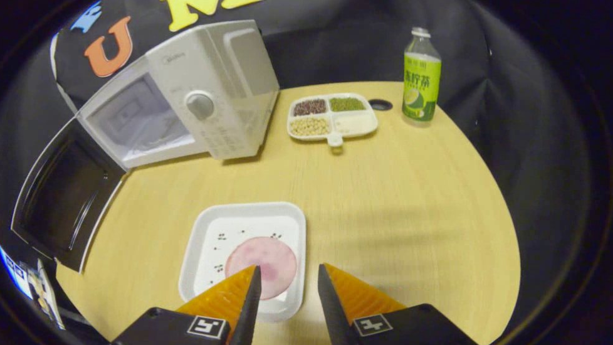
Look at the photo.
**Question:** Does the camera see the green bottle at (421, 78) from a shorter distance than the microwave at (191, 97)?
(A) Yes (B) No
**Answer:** B

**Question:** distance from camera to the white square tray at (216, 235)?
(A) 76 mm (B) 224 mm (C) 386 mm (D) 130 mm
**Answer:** B

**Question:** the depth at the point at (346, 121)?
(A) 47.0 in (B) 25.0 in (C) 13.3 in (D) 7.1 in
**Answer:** C

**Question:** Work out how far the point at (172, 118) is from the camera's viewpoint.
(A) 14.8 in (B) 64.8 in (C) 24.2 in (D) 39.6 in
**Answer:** A

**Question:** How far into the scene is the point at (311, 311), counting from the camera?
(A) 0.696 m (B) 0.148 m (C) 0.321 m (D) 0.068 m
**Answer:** B

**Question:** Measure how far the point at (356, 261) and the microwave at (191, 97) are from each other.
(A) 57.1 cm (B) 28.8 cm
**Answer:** B

